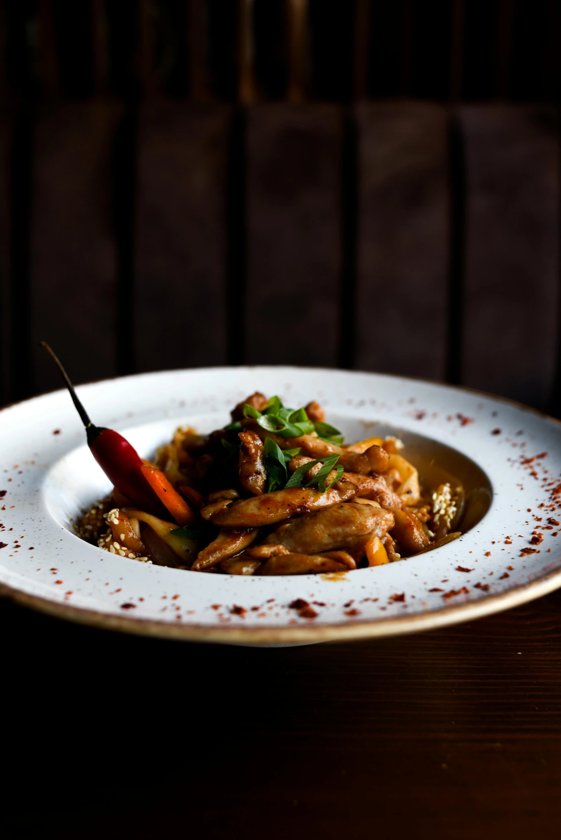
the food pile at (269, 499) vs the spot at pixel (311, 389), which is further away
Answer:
The spot at pixel (311, 389) is deeper.
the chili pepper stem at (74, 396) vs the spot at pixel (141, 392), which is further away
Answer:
The spot at pixel (141, 392) is deeper.
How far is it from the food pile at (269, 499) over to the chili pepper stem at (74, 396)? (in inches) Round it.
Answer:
Close to 4 in.
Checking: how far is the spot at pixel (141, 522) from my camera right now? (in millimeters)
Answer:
Estimated at 456 mm.
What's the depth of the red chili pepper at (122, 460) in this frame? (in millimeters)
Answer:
I'd estimate 449 mm.
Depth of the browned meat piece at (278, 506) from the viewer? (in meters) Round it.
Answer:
I'd estimate 0.41 m.
